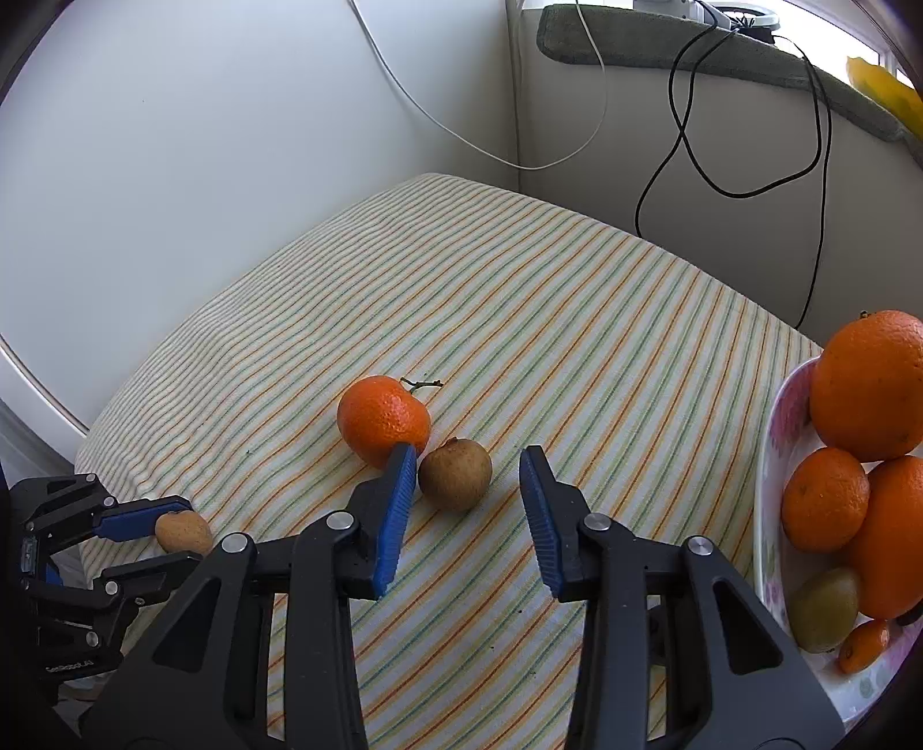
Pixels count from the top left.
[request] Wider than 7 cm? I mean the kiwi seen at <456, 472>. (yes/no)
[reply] No
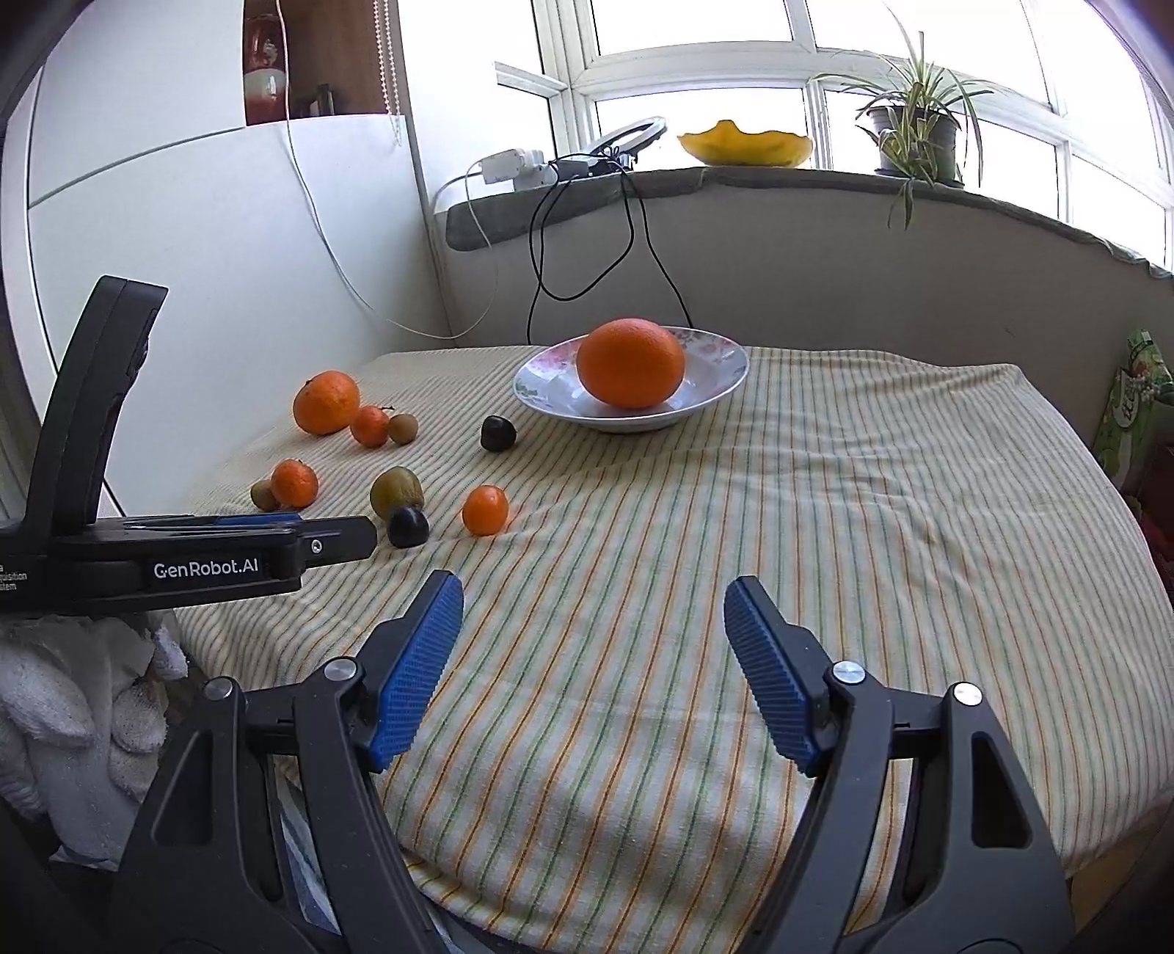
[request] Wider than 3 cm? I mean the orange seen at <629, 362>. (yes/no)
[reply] Yes
